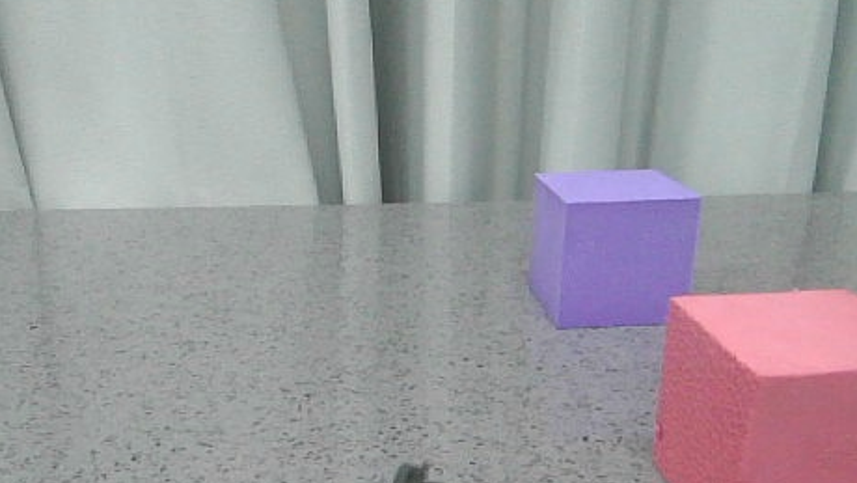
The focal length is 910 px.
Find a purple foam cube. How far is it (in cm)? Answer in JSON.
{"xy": [617, 230], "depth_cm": 40.6}
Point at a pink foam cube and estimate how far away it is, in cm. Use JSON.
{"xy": [807, 413], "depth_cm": 23.8}
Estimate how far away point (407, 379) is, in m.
0.374
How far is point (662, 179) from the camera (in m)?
0.437
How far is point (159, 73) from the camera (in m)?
0.612
